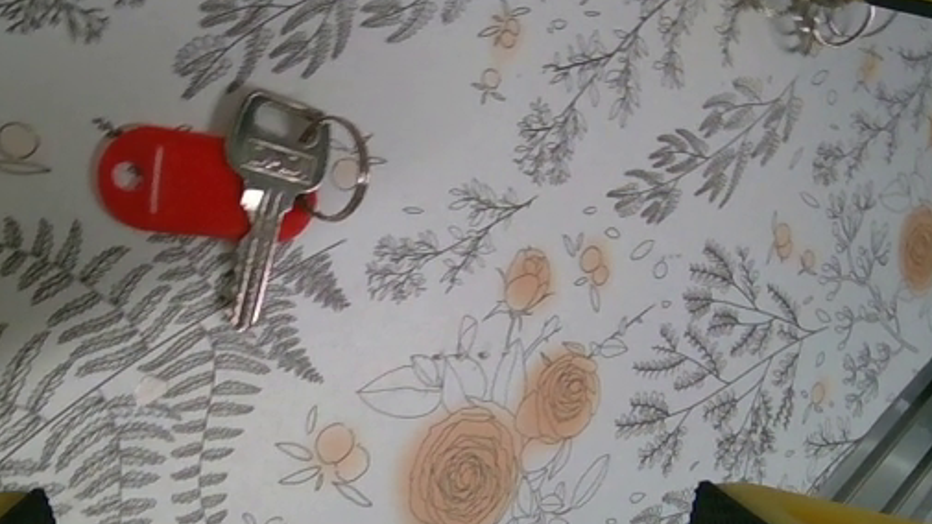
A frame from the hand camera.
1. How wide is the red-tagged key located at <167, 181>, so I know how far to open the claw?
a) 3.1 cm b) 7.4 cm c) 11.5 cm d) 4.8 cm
a) 3.1 cm
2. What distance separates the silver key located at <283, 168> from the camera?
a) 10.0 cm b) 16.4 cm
b) 16.4 cm
